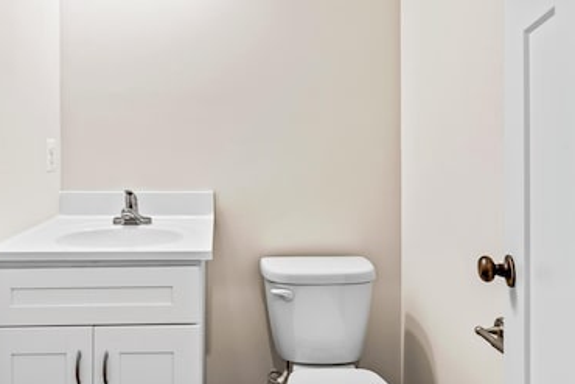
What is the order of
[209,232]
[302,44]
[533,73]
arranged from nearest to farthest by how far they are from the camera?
[533,73]
[209,232]
[302,44]

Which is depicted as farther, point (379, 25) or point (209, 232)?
point (379, 25)

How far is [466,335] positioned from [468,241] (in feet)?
0.90

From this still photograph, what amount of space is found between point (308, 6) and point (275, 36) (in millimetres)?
177

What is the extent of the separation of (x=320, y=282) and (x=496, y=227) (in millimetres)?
627

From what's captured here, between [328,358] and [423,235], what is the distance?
55cm

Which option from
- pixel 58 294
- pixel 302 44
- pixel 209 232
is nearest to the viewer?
pixel 58 294

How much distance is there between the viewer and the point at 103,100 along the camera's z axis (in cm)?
180

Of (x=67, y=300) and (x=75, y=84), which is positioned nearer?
(x=67, y=300)

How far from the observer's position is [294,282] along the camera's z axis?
5.67 ft

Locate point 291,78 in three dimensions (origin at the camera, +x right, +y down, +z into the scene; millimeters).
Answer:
(11, -455, 1894)

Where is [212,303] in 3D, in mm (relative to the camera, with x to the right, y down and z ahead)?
(-303, 434, 1918)

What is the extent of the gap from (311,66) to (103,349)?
1.26m

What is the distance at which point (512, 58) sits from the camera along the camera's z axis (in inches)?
30.7

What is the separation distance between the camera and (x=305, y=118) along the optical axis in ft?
6.28

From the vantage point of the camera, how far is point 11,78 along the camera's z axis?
1343 mm

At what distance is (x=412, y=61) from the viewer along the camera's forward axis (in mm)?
1830

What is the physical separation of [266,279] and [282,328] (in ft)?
0.59

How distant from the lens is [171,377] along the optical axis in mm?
1308

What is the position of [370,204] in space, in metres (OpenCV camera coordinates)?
(0.32, 0.04, 1.98)

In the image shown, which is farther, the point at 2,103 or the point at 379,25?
the point at 379,25

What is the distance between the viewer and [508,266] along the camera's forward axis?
802 mm

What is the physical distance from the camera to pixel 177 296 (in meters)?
1.30
